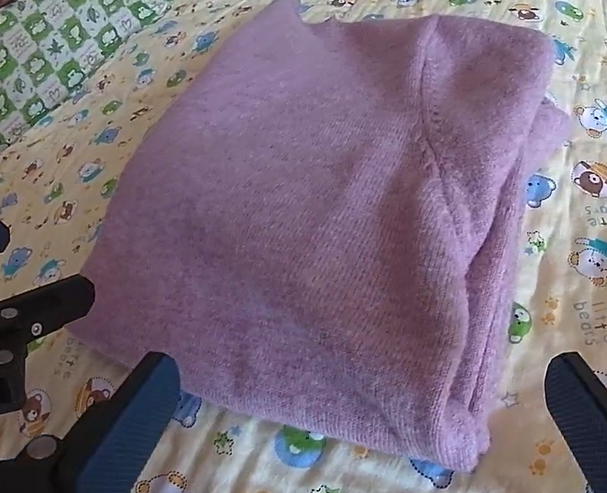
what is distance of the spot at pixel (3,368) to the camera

10.8 centimetres

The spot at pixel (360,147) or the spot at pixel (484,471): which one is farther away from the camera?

The spot at pixel (360,147)

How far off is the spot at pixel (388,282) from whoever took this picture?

16.2 centimetres

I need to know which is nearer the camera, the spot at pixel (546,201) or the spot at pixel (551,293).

The spot at pixel (551,293)

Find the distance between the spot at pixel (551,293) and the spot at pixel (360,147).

12.6 centimetres

